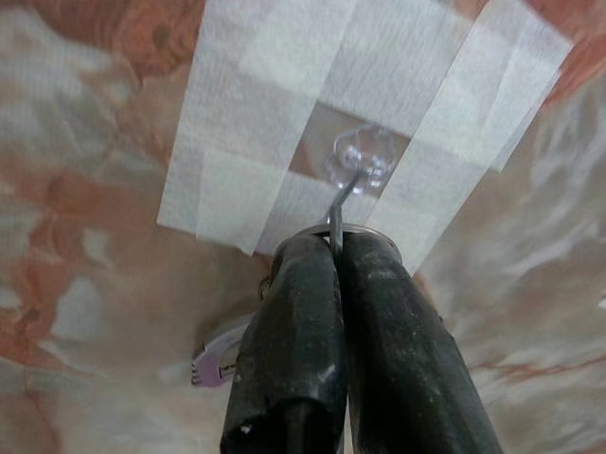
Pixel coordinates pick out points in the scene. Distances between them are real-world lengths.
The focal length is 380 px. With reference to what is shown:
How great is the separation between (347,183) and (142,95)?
2.43 inches

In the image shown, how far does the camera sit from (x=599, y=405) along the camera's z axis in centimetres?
24.4

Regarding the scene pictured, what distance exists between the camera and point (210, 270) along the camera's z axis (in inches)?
5.08

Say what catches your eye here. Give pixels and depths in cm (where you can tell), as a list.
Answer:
- clear hook (359, 159)
- thin metal ring (356, 228)
- marble-patterned board (86, 161): 10.1 cm

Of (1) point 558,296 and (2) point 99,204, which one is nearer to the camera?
(2) point 99,204

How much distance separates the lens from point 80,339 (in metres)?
0.139

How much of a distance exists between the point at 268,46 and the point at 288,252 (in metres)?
0.053

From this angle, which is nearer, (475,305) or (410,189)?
(410,189)

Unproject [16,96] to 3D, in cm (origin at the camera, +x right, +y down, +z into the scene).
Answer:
(-6.7, -3.0, 8.9)

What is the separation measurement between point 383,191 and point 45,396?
159 millimetres

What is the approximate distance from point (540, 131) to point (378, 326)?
3.74 inches

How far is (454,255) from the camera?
5.60 inches

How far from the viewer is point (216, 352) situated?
15.1 cm

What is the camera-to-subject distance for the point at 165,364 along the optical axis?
0.157 metres

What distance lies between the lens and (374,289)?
68mm

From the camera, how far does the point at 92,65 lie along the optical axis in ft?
0.289

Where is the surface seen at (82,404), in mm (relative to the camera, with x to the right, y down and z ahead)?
(-96, 79, 164)
